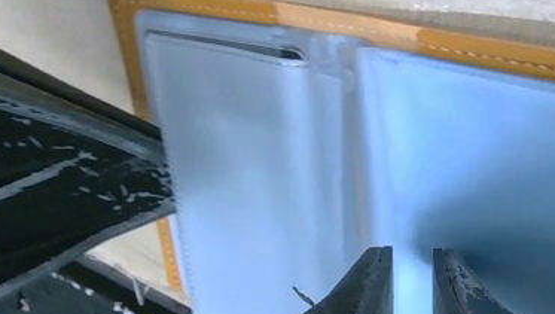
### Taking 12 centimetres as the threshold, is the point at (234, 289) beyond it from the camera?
yes

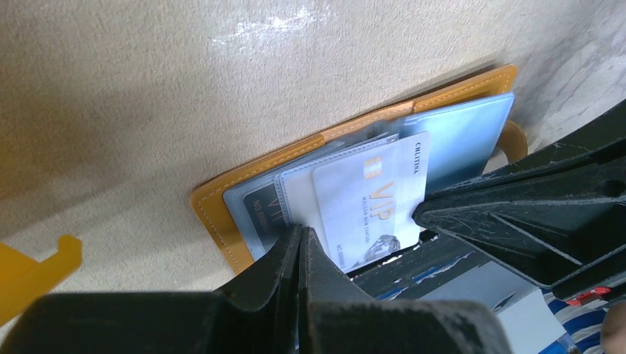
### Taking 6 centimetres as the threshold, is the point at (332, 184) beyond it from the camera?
yes

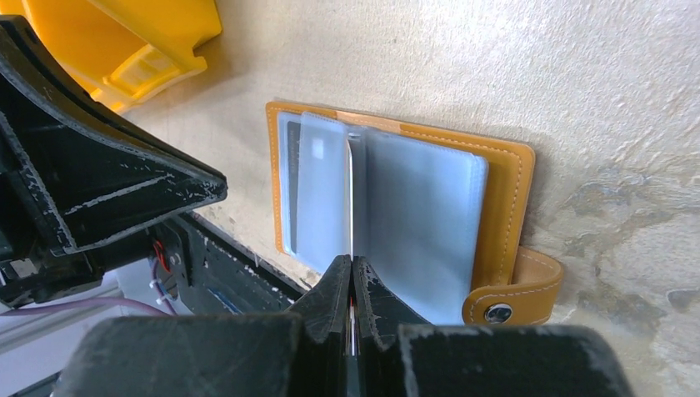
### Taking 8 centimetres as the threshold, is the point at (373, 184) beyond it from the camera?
yes

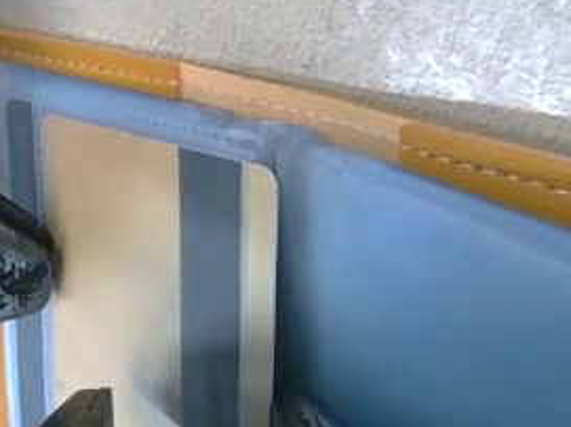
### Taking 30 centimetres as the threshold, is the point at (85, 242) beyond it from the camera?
no

